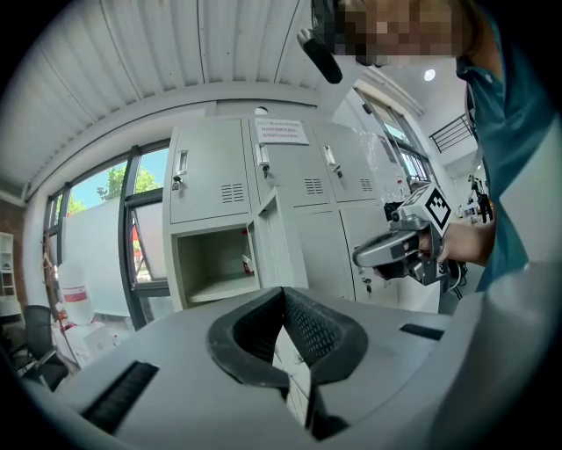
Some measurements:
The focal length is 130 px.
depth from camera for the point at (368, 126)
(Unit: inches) ~58.7 inches
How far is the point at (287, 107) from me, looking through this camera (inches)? ~46.7 inches
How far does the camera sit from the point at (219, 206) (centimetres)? ~40.1 centimetres
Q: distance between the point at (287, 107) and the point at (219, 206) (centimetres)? ~146.9 centimetres
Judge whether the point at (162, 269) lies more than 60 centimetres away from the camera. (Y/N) Y
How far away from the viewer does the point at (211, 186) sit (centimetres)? ~40.6 centimetres
